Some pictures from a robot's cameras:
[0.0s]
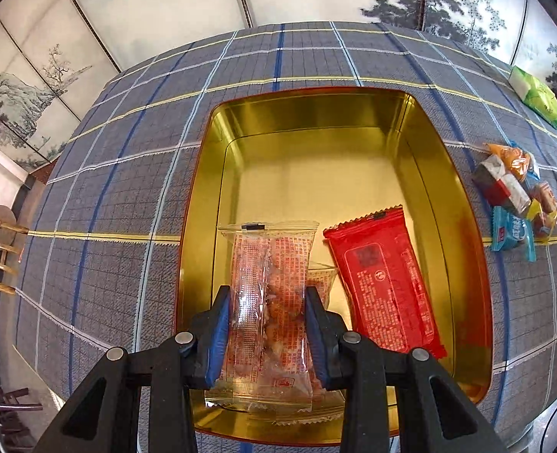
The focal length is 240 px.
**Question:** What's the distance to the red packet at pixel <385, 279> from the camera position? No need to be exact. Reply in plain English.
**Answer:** Roughly 13 centimeters.

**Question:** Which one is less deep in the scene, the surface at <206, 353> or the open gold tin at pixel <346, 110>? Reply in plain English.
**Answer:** the surface at <206, 353>

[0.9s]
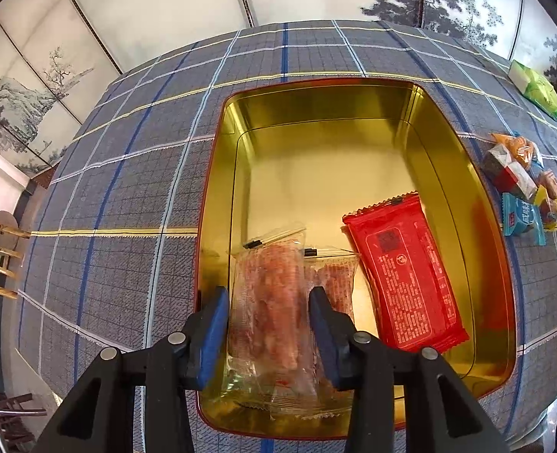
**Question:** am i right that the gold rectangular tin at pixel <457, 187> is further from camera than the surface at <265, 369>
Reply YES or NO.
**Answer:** YES.

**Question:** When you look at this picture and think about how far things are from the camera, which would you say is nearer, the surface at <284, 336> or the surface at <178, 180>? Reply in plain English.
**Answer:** The surface at <284, 336> is nearer.

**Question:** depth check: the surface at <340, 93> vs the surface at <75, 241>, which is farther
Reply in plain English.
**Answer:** The surface at <75, 241>, by depth.

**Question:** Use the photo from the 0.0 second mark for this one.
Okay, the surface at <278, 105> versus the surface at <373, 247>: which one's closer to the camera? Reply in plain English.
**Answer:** the surface at <373, 247>

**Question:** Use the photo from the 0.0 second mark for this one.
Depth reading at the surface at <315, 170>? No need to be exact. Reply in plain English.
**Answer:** About 19 centimeters.

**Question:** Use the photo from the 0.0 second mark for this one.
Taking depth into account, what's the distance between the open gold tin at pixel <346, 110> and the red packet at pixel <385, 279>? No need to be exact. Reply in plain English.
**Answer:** Just about 15 centimeters.

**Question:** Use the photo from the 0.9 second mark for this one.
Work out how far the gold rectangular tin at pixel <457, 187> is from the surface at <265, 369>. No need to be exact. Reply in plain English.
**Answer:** Close to 18 centimeters.

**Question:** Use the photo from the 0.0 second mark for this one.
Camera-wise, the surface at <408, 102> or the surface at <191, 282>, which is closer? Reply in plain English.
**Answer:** The surface at <191, 282> sits closer.

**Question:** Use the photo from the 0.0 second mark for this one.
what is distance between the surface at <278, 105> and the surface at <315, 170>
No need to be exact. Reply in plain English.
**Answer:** My estimate is 6 centimeters.

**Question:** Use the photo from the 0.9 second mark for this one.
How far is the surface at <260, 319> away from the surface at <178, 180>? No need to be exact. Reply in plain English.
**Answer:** Somewhere around 16 centimeters.

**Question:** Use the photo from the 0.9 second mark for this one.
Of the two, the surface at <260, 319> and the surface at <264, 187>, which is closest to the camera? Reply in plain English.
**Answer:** It's the surface at <260, 319>.

